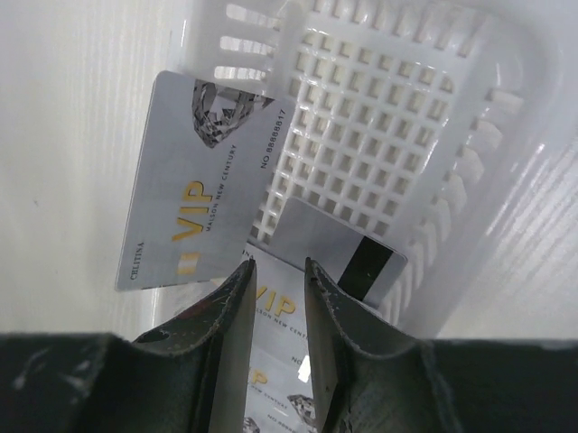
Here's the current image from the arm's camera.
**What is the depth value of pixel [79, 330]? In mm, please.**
271 millimeters

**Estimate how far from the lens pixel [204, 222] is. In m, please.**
0.144 meters

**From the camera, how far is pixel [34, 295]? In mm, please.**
278 millimeters

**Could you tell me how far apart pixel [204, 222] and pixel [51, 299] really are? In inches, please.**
8.1 inches

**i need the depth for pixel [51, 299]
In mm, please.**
271 millimeters

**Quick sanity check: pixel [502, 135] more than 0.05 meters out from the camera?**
yes

